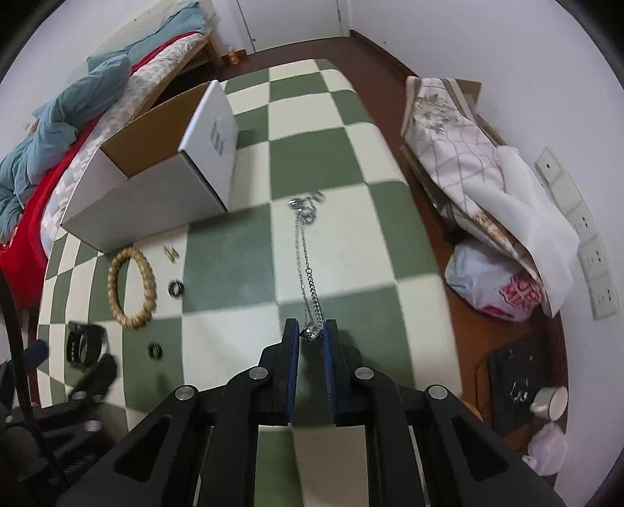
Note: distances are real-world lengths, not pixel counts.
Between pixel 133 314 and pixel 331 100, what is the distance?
0.300 metres

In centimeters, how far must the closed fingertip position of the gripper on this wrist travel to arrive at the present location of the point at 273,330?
2.9

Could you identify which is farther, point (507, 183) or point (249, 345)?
point (507, 183)

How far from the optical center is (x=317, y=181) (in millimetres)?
183

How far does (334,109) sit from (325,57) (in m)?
1.604

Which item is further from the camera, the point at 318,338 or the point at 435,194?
the point at 435,194

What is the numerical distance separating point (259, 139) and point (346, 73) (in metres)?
1.325

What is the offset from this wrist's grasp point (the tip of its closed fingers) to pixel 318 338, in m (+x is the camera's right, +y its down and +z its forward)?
(0.003, 0.007, 0.009)

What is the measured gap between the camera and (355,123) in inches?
8.13

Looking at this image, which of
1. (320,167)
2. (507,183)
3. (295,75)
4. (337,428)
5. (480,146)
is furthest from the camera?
(480,146)

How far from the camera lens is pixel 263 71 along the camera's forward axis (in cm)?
29.9

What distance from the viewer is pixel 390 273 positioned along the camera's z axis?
0.147 metres

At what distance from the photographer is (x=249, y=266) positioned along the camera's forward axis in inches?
6.45

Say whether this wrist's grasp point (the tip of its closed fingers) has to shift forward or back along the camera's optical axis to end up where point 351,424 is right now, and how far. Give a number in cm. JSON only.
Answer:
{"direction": "back", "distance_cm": 6.6}

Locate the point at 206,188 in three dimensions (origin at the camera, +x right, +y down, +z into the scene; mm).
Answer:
(-75, -54, 155)

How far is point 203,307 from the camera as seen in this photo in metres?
0.158

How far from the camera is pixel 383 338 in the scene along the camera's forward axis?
133mm

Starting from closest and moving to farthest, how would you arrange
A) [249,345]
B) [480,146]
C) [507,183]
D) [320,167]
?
[249,345] → [320,167] → [507,183] → [480,146]

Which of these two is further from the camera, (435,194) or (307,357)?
(435,194)

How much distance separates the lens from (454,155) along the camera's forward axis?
1.429 feet

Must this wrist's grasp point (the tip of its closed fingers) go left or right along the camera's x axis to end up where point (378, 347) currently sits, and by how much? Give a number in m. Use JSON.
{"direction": "right", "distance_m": 0.038}

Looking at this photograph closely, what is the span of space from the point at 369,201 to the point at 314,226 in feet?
0.147

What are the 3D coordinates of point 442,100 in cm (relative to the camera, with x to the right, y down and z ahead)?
(34.5, -42.9, 44.8)

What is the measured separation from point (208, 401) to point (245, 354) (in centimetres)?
7.9

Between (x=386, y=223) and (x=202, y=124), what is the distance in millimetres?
153

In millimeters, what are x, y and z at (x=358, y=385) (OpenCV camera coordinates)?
(16, 40, 71)

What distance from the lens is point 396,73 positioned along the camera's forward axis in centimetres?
102.7
